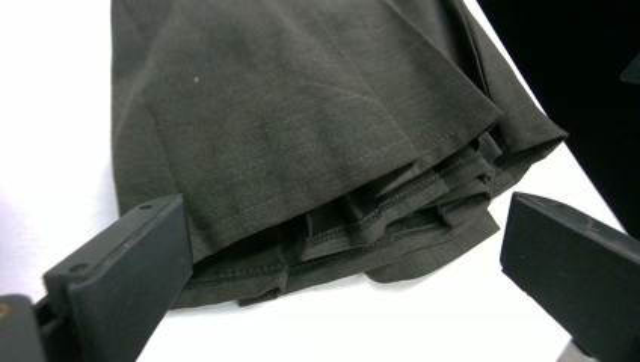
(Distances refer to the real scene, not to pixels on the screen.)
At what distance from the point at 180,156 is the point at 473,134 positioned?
0.515ft

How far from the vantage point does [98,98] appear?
0.176 metres

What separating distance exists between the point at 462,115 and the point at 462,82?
0.020m

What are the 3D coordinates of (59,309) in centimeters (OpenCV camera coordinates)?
(-4.1, 2.1, 5.2)

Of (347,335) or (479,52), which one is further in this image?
(479,52)

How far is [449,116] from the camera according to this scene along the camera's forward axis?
19.3 cm

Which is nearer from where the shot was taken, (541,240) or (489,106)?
(541,240)

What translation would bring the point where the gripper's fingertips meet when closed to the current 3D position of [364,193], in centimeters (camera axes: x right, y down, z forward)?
(1.2, 0.0, 5.0)

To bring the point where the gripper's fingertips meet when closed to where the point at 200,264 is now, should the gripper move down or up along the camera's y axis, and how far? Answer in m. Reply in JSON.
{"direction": "down", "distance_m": 0.034}

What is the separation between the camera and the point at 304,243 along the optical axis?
0.514ft

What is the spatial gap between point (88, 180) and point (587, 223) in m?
0.193

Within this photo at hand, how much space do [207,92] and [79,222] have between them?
85mm

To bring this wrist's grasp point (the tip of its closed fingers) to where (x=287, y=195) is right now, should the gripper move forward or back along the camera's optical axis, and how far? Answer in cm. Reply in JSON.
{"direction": "forward", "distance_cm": 3.5}

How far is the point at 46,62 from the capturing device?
0.170 meters

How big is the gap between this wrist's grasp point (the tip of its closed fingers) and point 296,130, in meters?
0.053

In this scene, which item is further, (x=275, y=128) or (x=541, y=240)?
(x=275, y=128)

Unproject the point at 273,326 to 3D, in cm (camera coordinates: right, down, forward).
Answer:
(-2.4, 7.9, 17.5)

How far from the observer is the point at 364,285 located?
8.36 inches

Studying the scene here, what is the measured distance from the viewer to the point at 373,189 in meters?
0.159

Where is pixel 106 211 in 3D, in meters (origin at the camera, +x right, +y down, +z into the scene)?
(-0.103, 0.015, 0.157)

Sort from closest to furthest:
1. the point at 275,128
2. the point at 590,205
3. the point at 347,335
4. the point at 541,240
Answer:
1. the point at 541,240
2. the point at 275,128
3. the point at 347,335
4. the point at 590,205

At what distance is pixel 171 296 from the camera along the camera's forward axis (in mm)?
76

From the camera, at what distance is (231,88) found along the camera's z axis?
0.522 ft

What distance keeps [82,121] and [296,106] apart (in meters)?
0.113

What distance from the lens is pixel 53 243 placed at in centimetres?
14.3

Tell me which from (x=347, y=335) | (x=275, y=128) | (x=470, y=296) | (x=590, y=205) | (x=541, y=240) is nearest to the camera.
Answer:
(x=541, y=240)
